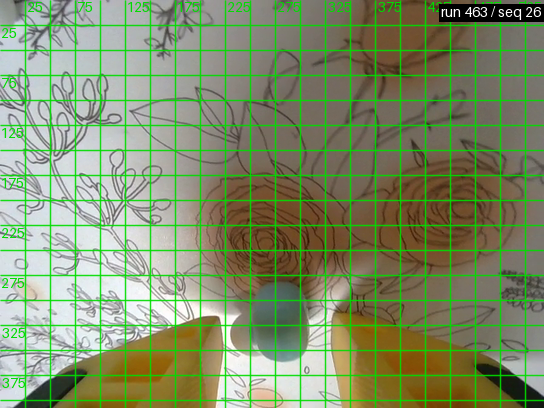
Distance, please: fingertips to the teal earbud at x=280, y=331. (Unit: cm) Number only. 1.1
